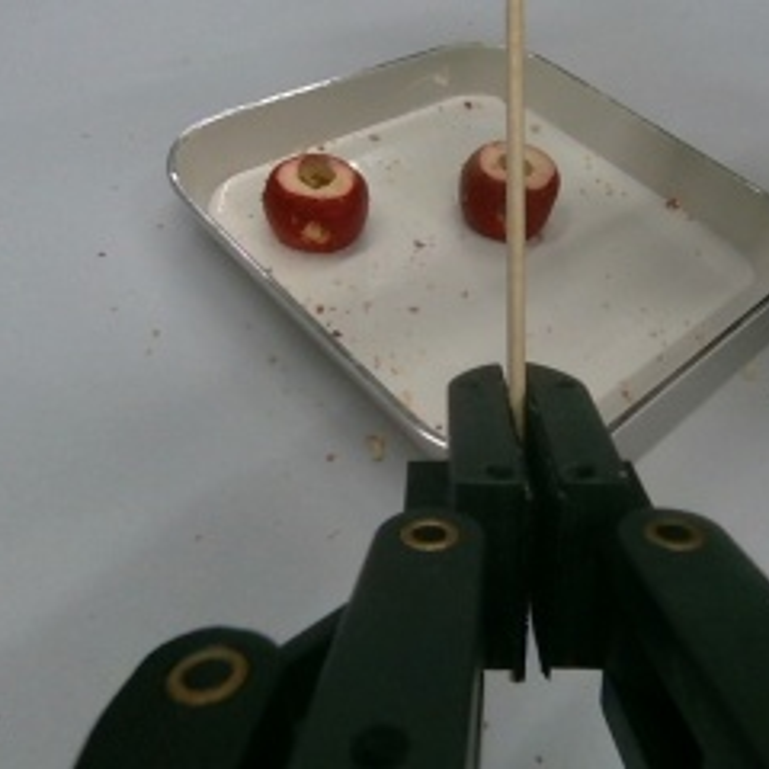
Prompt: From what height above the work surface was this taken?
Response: 13.7cm.

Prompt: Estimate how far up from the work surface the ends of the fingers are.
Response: 4.8cm.

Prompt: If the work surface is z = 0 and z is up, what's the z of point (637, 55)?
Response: 0.0cm.

